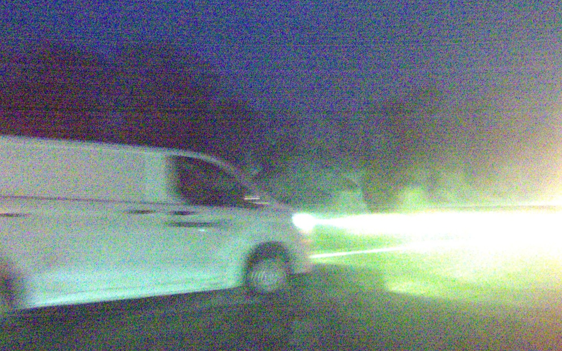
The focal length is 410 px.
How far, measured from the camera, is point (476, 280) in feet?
20.6

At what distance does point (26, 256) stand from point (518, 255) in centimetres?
894

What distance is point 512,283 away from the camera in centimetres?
613

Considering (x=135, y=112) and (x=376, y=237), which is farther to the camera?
(x=135, y=112)

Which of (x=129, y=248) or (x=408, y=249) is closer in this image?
(x=129, y=248)

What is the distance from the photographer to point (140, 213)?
195 inches

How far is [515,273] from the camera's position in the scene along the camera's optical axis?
22.3 ft

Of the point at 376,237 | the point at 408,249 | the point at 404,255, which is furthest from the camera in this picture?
the point at 376,237

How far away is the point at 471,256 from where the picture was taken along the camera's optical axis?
8.28 metres

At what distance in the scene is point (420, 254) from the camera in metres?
8.78

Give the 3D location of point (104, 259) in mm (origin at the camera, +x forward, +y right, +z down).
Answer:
(4604, -1919, 887)

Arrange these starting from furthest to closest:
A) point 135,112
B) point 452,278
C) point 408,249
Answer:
point 135,112, point 408,249, point 452,278

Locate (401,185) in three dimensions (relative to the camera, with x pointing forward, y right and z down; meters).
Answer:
(60.78, 18.34, 1.43)

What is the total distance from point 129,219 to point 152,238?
1.11 feet

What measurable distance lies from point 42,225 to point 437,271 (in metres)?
5.84

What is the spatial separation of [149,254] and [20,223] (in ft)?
4.17

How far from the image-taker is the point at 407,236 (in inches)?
439

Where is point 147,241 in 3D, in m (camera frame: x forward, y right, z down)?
(4.81, -1.53, 0.73)

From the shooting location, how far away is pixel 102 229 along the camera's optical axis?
4.53 metres

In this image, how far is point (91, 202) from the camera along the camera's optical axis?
4583 mm

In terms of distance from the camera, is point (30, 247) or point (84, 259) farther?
point (84, 259)

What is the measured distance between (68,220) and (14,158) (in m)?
0.77

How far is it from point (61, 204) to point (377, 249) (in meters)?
6.91
